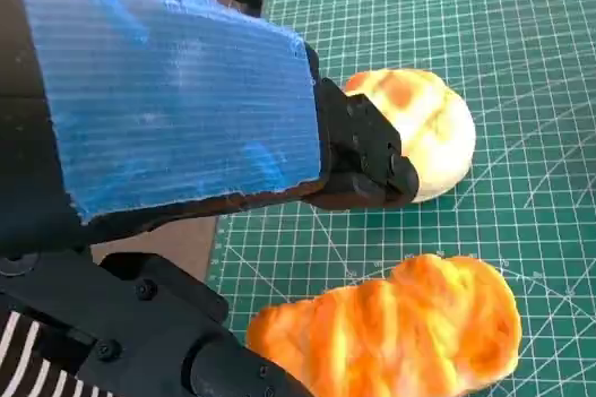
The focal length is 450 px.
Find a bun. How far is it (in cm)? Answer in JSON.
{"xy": [416, 130], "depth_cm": 21.2}
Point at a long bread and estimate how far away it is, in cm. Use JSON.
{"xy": [397, 344], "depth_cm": 15.2}
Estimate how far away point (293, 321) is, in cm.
16.5
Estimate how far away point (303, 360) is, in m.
0.157
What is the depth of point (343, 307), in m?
0.162
